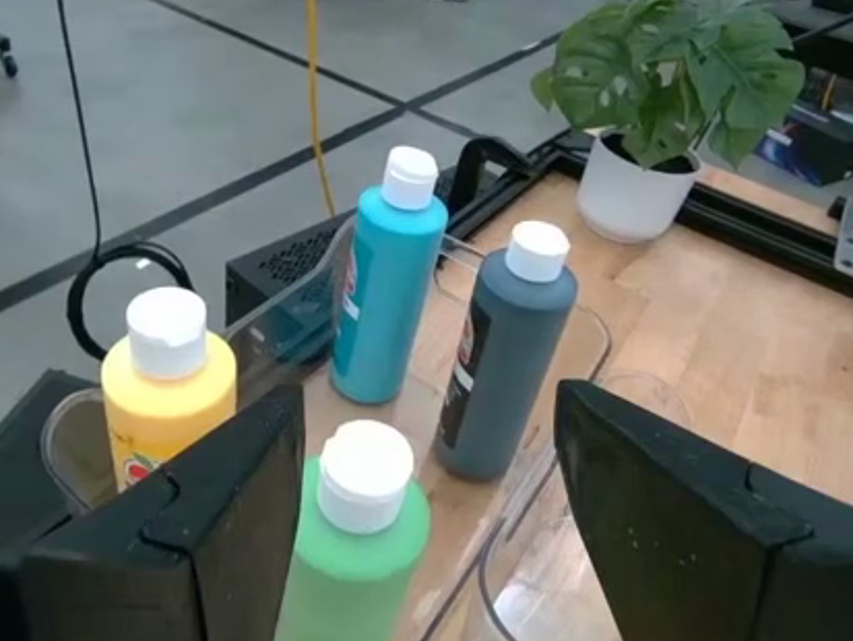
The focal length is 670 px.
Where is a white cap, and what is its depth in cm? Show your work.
Location: (368, 451)
Opposite edges: (359, 531), (370, 420)
Size in pixels = sqrt((370 - 359)**2 + (531 - 420)**2) = 112 px
True size ~ 3.3 cm
Distance = focal length * true size / size in pixels = 670 * 3.3 / 112 = 19.7 cm
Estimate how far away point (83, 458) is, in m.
0.282
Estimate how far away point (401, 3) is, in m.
4.062
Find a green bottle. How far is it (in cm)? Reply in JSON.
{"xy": [364, 520], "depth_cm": 19.9}
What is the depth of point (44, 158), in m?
2.207
